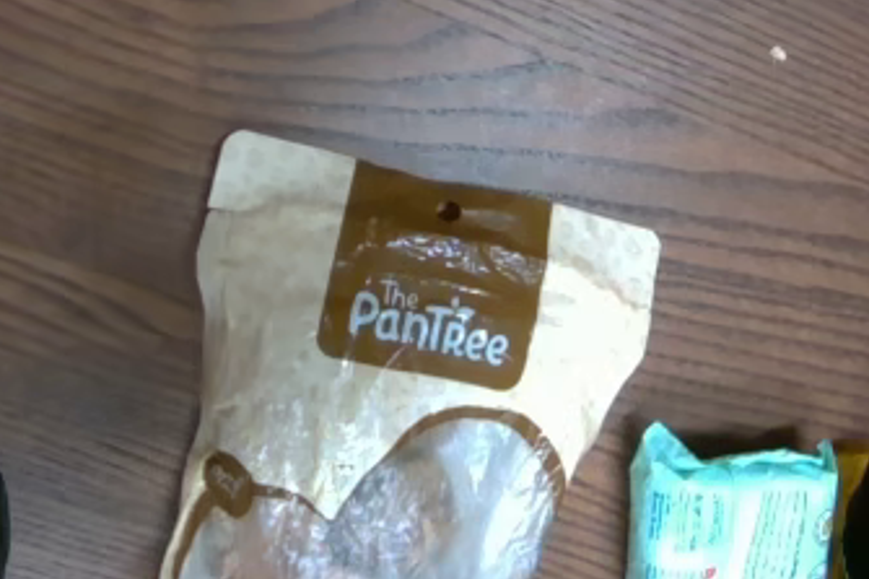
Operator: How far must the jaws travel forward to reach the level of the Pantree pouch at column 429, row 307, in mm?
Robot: Approximately 157 mm.
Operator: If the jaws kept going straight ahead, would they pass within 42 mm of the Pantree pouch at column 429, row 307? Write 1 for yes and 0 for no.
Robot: 0
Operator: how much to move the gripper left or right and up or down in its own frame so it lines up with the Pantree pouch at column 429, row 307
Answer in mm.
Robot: 10 mm right / 77 mm down.
